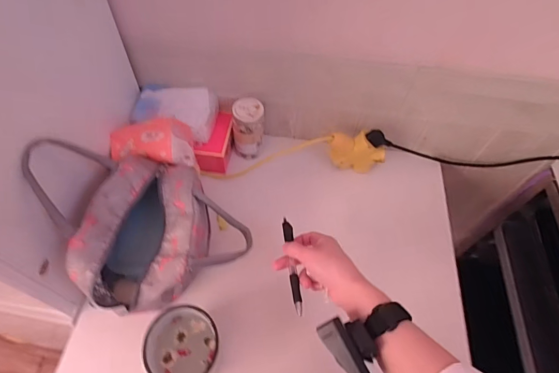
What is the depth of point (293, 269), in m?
0.511
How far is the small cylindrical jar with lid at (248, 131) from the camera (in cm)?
70.4
